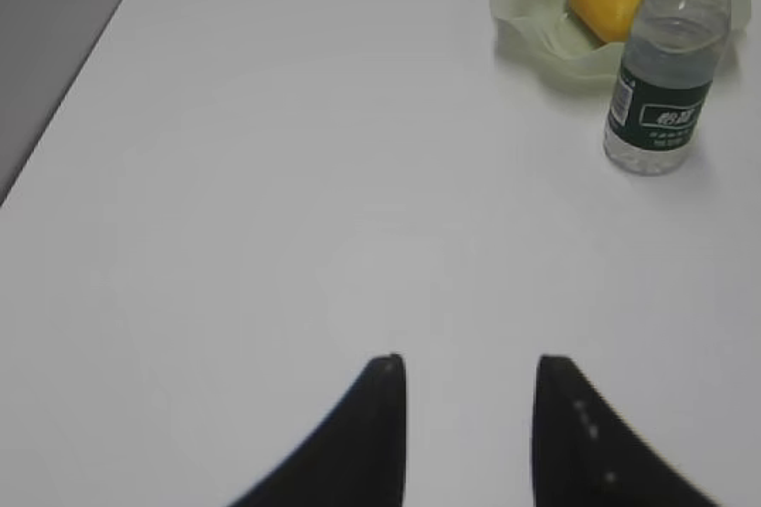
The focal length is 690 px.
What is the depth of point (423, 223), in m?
0.447
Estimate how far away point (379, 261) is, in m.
0.426
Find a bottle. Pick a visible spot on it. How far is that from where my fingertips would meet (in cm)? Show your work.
Where the fingertips would meet: pixel (468, 426), depth ≈ 12.0 cm
Bottle: pixel (681, 26), depth ≈ 39.8 cm
Ahead = object depth - fingertip depth = 39.8 - 12.0 = 27.8 cm
Right of the fingertips ≈ 12.7 cm
Down from the fingertips ≈ -14.6 cm
Straight-line distance = √(ahead² + right² + down²) = √(27.8² + 12.7² + (-14.6)²) = 33.9 cm
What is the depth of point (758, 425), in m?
0.358
